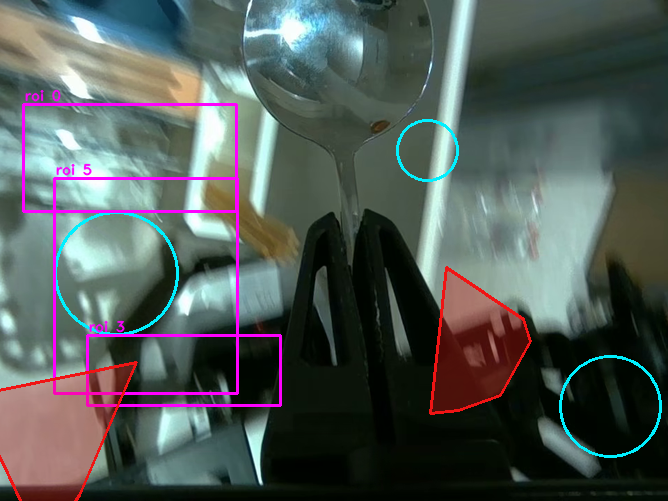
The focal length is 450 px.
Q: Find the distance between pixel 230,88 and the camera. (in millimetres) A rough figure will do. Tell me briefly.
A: About 464mm.
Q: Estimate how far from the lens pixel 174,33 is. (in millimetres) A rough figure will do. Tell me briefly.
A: It's roughly 432mm from the lens.
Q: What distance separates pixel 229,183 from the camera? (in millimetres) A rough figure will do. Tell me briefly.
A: Depth: 481mm.
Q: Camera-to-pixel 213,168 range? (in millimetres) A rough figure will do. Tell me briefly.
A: It's about 471mm away.
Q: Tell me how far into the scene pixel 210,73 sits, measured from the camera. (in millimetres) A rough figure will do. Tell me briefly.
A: Approximately 452mm.
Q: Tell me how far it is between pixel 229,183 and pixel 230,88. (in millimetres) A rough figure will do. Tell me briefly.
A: About 98mm apart.
